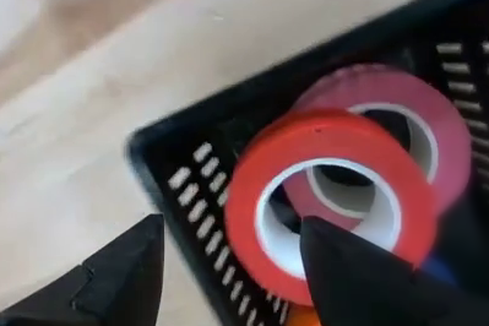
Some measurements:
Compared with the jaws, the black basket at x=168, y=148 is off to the left.
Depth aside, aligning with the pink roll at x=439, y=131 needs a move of 6.7 centimetres to the right and 2.5 centimetres up.
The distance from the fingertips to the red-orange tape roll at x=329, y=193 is 5.1 centimetres.
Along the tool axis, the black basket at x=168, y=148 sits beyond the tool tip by 2.4 centimetres.
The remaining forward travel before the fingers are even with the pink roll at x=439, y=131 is 2.5 centimetres.
